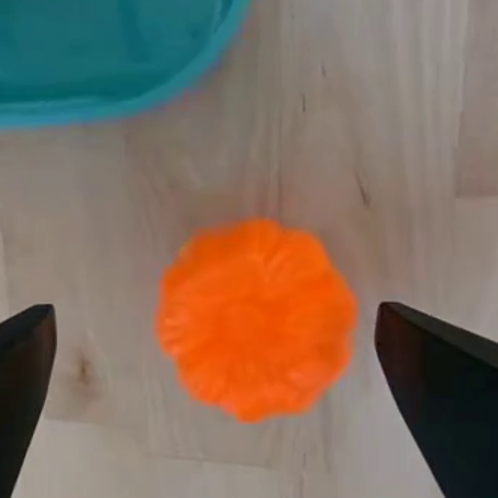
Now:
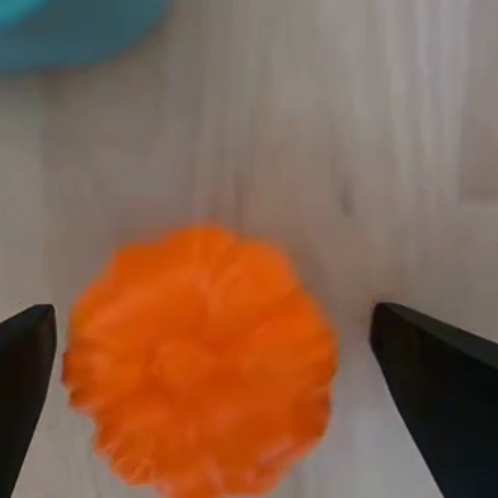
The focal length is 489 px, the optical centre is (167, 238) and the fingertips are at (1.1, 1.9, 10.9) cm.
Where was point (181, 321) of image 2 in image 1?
[242, 292]
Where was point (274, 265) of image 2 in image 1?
[311, 252]
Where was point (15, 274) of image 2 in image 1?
[106, 252]
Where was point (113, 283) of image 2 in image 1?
[193, 261]
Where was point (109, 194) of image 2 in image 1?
[180, 191]
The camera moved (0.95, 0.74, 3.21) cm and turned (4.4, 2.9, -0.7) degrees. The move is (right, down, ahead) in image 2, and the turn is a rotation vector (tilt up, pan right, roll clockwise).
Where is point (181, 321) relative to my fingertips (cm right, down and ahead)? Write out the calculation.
Match in image 1: (242, 292)
Lens distortion: small
Without the rotation = (242, 292) rotated by (-4.4, -2.9, 0.7) degrees = (217, 331)
Disparity in x = 217 - 181 = 36 px
Pixels from centre = 217 - 167 = 50 px
Depth = (focal length * move right - pixels from centre * move ahead) / disparity = (489 * 0.95 - 50 * 3.21) / 36 = (464.55 - 160.5) / 36 = 304.05 / 36 = 8.4 cm
Right of the camera = (x - centre x) * depth / focal length = (181 - 167) * 8.4 / 489 = 0.2 cm
Down from the camera = (y - centre y) * depth / focal length = (321 - 238) * 8.4 / 489 = 1.4 cm
Offset = (right, down, depth) - fingertips = (0.2, 1.4, 8.4) - (1.1, 1.9, 10.9) = (-0.9, -0.5, -2.5) cm
Between the fingers? maybe
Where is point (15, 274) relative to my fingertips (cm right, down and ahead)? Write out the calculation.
Match in image 1: (106, 252)
Lens distortion: small
Without the rotation = (106, 252) rotated by (-4.4, -2.9, 0.7) degrees = (80, 289)
Disparity in x = 80 - 15 = 65 px
Pixels from centre = 80 - 167 = -87 px
Depth = (focal length * move right - pixels from centre * move ahead) / disparity = (489 * 0.95 - (-87) * 3.21) / 65 = (464.55 - (-279.27)) / 65 = 743.82 / 65 = 11.4 cm
Right of the camera = (x - centre x) * depth / focal length = (15 - 167) * 11.4 / 489 = -3.5 cm
Down from the camera = (y - centre y) * depth / focal length = (274 - 238) * 11.4 / 489 = 0.8 cm
Offset = (right, down, depth) - fingertips = (-3.5, 0.8, 11.4) - (1.1, 1.9, 10.9) = (-4.6, -1.1, 0.5) cm
Between the fingers? maybe
